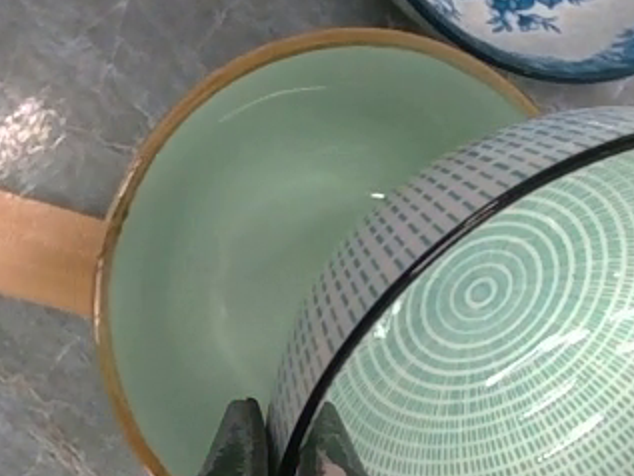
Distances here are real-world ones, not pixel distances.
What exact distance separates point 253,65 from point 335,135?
0.035 m

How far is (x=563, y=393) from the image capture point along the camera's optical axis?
174 mm

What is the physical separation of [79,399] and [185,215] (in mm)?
72

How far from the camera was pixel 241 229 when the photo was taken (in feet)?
0.703

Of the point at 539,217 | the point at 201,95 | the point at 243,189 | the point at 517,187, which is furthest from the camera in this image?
the point at 243,189

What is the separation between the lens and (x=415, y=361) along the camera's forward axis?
16.1 cm

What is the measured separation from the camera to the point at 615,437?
0.571 feet

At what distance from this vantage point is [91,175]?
0.235 meters

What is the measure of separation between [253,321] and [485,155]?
0.116m

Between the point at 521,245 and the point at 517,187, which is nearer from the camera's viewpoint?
the point at 517,187

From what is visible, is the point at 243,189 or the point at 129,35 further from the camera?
the point at 129,35

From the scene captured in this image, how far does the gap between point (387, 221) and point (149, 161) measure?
0.076 metres

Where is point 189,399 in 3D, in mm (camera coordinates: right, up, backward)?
(-30, -38, -201)

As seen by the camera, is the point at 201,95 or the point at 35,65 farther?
the point at 35,65

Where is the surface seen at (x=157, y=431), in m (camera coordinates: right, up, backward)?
(-0.035, -0.042, -0.183)

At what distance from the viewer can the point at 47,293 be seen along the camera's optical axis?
0.209 meters

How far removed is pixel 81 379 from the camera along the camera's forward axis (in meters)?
0.235

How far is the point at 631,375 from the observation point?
0.172m

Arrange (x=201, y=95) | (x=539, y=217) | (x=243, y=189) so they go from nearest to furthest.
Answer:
(x=539, y=217), (x=201, y=95), (x=243, y=189)

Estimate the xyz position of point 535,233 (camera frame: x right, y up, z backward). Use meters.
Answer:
(0.038, 0.001, -0.154)

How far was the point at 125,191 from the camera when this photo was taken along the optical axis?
17.8 cm

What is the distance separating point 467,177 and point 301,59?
0.082 meters

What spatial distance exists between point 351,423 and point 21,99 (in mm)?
133
